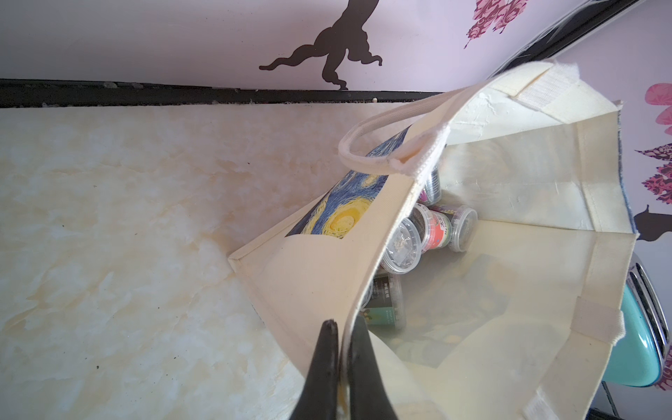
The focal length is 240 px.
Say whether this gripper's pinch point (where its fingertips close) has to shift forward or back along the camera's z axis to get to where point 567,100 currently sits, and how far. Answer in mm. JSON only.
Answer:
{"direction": "forward", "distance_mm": 102}

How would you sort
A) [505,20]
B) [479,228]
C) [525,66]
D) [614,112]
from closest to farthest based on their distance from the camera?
[525,66] → [614,112] → [479,228] → [505,20]

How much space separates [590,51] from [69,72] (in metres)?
1.03

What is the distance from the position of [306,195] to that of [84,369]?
301 mm

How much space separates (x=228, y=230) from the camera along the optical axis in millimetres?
318

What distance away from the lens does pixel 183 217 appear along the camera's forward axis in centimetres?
29.8

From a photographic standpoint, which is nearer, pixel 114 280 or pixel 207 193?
pixel 114 280

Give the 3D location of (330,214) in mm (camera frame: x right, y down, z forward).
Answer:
(-5, 9, 175)

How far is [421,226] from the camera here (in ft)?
1.03

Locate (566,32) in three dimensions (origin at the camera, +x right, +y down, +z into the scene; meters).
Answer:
(0.593, -0.411, 0.605)

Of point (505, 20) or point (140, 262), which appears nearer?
point (140, 262)

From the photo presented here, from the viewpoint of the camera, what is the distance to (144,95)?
31.8 cm

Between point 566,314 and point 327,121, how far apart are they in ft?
1.39

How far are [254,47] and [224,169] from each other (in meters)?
0.18

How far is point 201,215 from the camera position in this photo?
0.31 metres

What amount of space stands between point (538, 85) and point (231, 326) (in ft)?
1.25

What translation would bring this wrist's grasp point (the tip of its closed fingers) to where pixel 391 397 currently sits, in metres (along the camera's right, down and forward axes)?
(0.037, 0.078, 0.070)

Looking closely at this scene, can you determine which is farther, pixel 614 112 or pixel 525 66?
pixel 614 112

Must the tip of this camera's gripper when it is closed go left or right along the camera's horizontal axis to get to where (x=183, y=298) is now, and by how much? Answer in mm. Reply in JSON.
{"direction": "left", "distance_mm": 183}

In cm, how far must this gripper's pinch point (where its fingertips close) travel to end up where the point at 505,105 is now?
22.9

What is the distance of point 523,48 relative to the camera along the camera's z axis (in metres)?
0.68

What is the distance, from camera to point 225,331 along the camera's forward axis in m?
0.29

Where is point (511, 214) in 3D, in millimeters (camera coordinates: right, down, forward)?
(258, 17, 349)

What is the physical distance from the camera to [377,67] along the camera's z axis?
0.50 m

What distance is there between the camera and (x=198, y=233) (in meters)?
0.30

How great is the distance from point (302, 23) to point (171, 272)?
36.1 centimetres

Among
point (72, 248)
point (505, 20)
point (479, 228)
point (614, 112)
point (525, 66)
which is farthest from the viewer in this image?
point (505, 20)
